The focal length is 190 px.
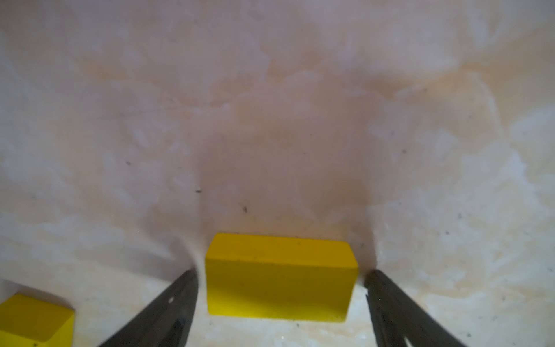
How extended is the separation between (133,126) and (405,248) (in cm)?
12.5

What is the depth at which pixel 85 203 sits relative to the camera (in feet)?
0.277

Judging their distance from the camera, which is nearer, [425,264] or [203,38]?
[203,38]

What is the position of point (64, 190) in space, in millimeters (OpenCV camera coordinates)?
(-91, 7, 83)

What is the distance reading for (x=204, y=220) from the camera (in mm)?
86

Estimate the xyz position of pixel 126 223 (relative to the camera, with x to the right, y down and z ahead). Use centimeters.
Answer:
(-6.9, 2.2, 8.7)

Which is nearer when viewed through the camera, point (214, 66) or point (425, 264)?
point (214, 66)

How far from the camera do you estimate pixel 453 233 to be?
3.45 inches

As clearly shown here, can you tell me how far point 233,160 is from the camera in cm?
7.8

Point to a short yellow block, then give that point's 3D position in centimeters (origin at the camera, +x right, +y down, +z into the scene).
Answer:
(279, 288), at (0.0, 4.4, 8.0)

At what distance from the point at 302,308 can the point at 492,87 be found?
4.16 inches

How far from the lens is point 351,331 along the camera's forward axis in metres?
0.109

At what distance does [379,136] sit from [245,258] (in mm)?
68

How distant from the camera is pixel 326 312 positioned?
3.28 inches

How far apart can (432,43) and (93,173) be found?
134 mm

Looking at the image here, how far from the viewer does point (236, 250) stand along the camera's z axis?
0.080 metres

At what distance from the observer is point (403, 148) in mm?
76
